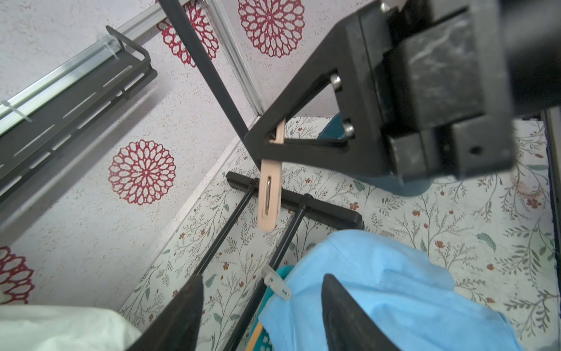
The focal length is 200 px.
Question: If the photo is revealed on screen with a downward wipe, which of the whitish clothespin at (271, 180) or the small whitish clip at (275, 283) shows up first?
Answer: the whitish clothespin

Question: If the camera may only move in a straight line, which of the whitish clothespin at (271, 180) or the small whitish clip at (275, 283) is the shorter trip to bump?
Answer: the whitish clothespin

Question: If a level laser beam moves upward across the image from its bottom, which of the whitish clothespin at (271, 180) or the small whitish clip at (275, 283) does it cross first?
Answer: the small whitish clip

